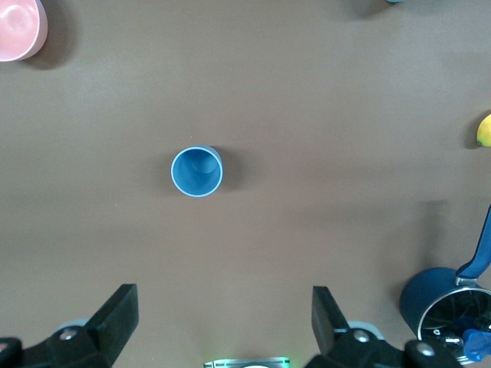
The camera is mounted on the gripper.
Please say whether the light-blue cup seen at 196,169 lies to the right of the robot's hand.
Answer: no
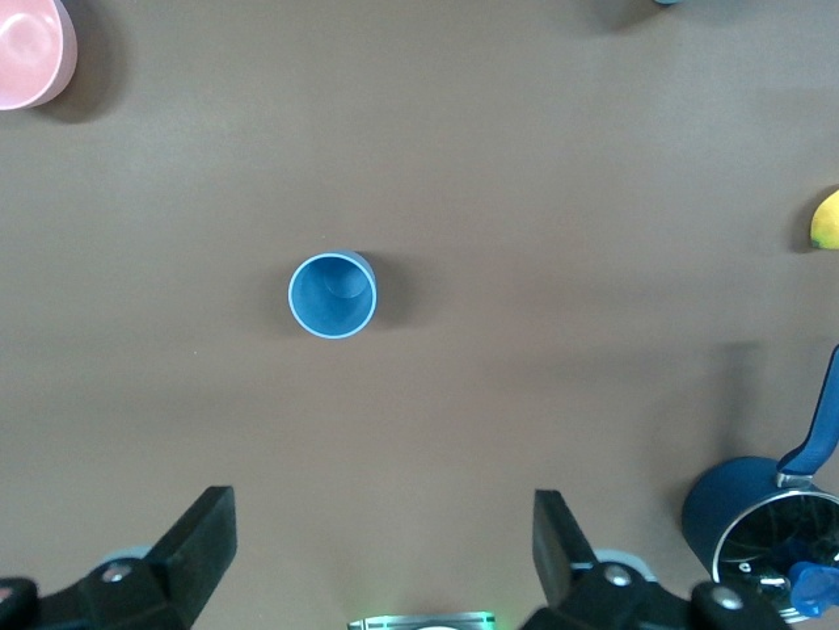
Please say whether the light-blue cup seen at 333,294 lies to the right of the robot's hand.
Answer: no
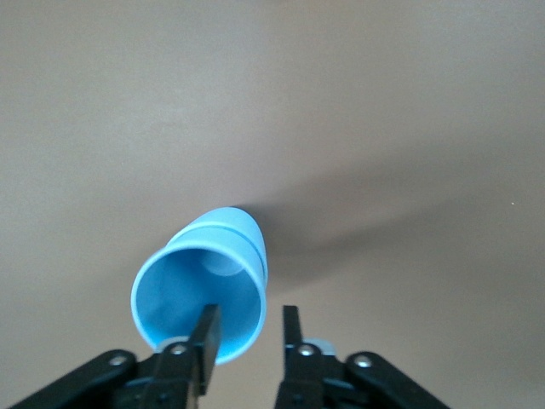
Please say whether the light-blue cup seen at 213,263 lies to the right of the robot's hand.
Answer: no
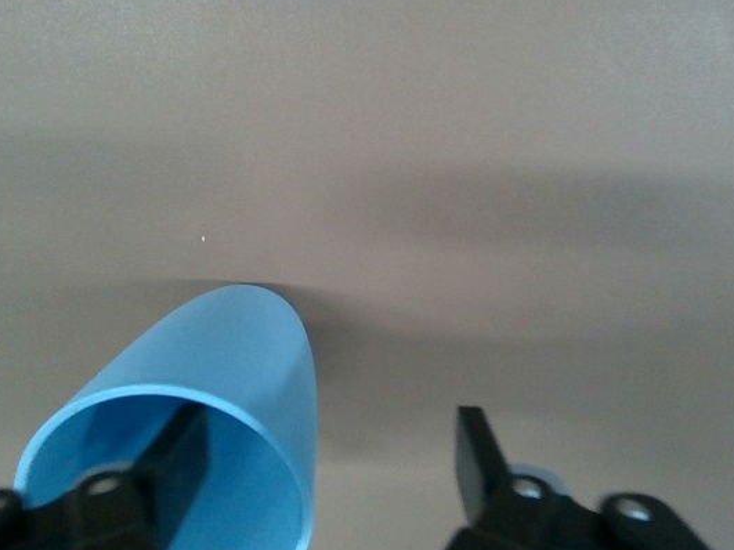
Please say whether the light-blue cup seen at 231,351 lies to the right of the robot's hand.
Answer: no
